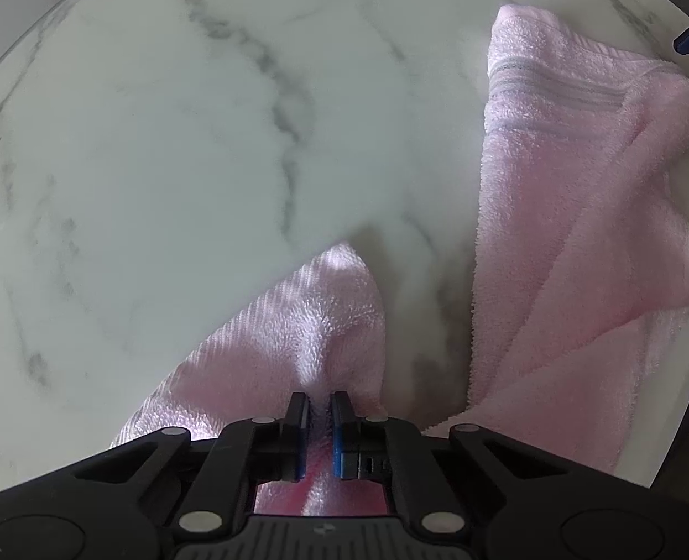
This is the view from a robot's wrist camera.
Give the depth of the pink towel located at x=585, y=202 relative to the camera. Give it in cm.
16.8 cm

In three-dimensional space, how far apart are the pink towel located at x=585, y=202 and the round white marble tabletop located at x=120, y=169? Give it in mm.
224 mm

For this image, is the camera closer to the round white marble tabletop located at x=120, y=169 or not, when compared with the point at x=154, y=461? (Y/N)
N

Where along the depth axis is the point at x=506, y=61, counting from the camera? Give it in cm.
18.8 cm

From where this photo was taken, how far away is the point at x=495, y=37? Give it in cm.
20.2 cm

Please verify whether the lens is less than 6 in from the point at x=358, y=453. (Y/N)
Y

